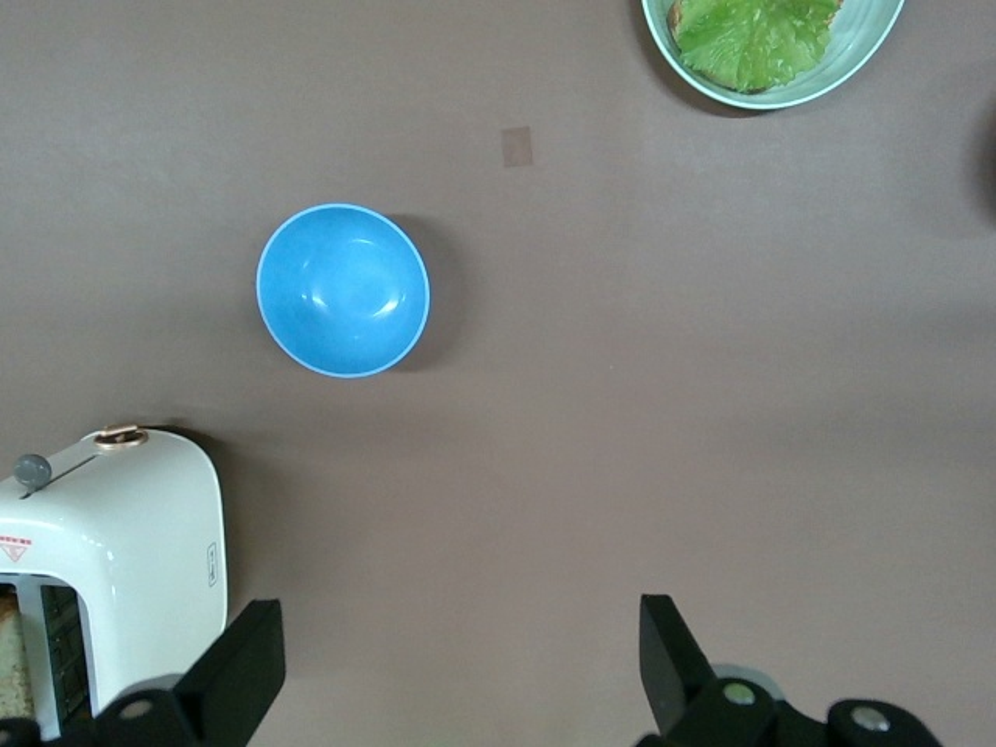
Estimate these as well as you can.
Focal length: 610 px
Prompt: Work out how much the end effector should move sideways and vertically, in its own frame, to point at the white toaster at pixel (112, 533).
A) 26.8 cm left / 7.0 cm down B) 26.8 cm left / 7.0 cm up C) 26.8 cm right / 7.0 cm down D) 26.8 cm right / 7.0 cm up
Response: A)

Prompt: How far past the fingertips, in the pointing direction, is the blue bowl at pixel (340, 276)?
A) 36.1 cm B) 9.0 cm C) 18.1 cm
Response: A)

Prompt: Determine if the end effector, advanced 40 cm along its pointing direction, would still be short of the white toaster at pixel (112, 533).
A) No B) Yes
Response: A)

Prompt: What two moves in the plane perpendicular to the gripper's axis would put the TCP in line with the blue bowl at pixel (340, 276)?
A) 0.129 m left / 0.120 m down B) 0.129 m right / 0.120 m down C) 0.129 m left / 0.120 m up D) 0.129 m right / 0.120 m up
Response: C)

